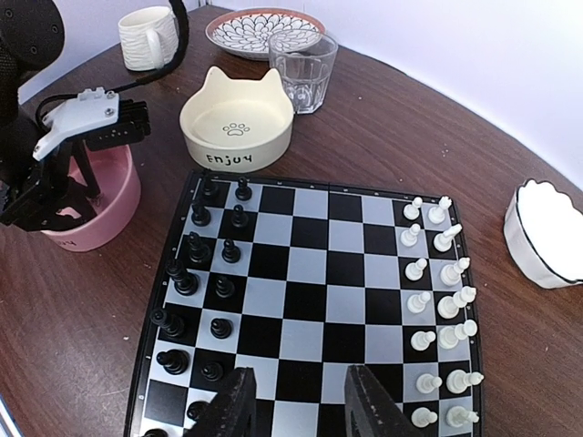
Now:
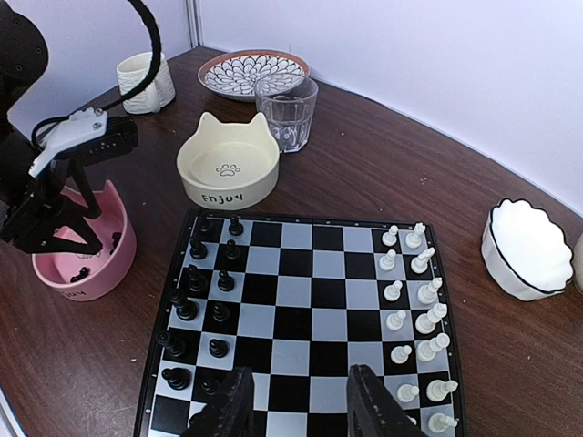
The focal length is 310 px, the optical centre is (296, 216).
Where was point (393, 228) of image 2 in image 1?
[418, 200]
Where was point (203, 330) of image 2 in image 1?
[204, 306]
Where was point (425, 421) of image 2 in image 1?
[443, 415]
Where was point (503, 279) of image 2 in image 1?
[526, 263]
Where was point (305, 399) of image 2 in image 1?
[317, 387]
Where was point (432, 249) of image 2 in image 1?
[458, 226]
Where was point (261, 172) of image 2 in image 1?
[273, 133]
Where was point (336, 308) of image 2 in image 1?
[354, 285]
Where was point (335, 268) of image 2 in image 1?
[353, 240]
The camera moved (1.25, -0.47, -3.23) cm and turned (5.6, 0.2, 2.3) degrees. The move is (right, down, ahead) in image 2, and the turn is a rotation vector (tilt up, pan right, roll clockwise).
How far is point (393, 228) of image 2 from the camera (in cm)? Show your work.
Match in image 1: (418, 200)
Lens distortion: too large to triangulate
Depth: about 30.7 cm
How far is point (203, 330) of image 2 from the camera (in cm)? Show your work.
Match in image 1: (204, 306)
Lens distortion: too large to triangulate
Depth: about 25.1 cm
